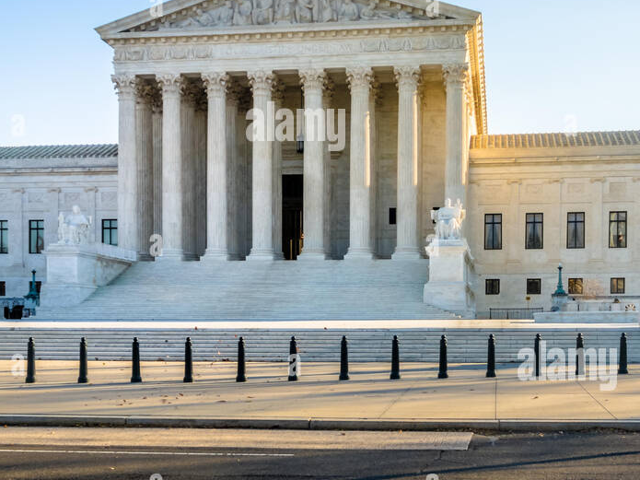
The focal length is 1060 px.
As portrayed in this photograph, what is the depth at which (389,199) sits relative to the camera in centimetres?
6118

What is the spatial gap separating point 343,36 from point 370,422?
3923 cm

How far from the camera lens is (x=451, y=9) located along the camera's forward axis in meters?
52.3

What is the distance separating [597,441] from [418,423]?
9.33ft

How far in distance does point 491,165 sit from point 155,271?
863 inches

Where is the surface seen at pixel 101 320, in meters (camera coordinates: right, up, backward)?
(-9.09, -3.33, -44.12)

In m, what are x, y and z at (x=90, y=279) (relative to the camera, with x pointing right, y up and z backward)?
(-10.45, -1.80, -48.15)

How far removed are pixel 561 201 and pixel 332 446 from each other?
50.3m

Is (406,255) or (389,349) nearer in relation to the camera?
(389,349)

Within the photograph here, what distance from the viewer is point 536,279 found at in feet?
205

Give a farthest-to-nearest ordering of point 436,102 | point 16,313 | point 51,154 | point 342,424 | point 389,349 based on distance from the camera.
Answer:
point 51,154
point 436,102
point 16,313
point 389,349
point 342,424

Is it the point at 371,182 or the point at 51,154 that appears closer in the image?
the point at 371,182

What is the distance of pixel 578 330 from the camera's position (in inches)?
1269

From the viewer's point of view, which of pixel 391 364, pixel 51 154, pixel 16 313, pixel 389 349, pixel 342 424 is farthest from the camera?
pixel 51 154

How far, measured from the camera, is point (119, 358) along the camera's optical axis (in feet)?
103

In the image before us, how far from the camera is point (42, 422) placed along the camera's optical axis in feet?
57.2

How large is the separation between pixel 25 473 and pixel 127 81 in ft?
148

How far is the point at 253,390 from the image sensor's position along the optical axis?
71.2 ft

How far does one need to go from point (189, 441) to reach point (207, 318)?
29.4 m

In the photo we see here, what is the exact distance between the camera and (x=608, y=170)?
62.2m

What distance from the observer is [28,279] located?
67.6 m

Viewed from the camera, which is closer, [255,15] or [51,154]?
[255,15]

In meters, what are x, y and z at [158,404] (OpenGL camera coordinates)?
(-2.90, -2.96, -19.18)
